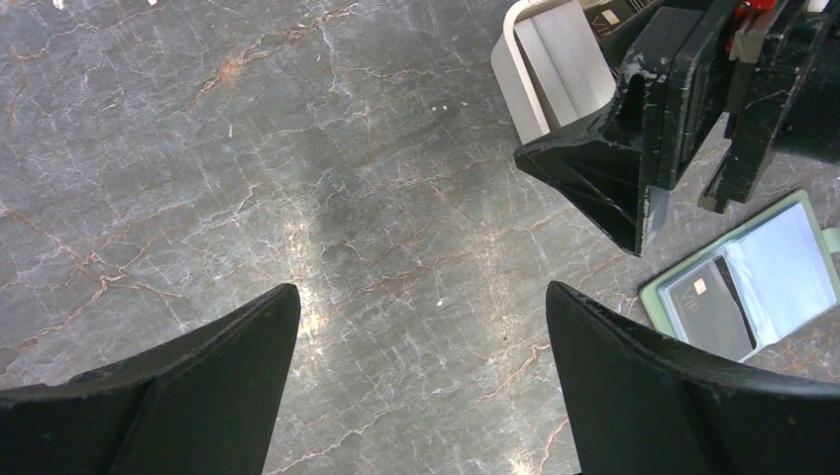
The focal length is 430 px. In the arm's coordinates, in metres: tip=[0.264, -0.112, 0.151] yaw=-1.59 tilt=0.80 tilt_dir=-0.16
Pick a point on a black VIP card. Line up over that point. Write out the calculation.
Black VIP card: pixel (704, 296)
Spot straight below the gripper: (393, 248)
Error right in the image ≈ 0.232 m
Error up in the image ≈ -0.041 m
Image right, in the arm's axes = (cos(yaw), sin(yaw)) = (cos(-1.59), sin(-1.59)) = (-0.019, -1.000)
Image up, in the arm's axes = (-sin(yaw), cos(yaw)) = (1.000, -0.019)
Move = error right × image right + error up × image up = 0.232 × (-0.019, -1.000) + (-0.041) × (1.000, -0.019) = (-0.045, -0.231) m
Goal = tip + move = (0.264, -0.112) + (-0.045, -0.231) = (0.219, -0.343) m
Length of the move = √((-0.045)² + (-0.231)²) = 0.235 m
Lined up before the move (within 0.02 m)? 0.235 ≥ 0.02, so no
